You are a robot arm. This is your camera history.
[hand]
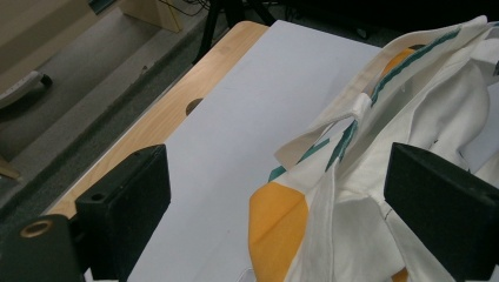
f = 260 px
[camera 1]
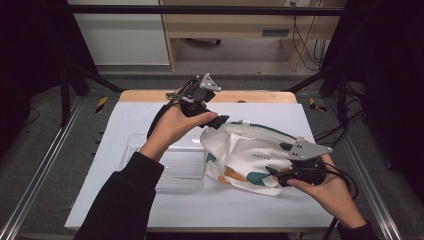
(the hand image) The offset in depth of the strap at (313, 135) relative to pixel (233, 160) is -6.6 in.
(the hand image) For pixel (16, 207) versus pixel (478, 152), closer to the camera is pixel (478, 152).
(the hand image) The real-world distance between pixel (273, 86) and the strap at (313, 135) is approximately 9.7 in.
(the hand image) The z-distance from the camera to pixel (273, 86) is 17.3 in.
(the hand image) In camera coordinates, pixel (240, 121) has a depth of 16.2 in.
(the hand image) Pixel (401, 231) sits 6.2 in from the camera.
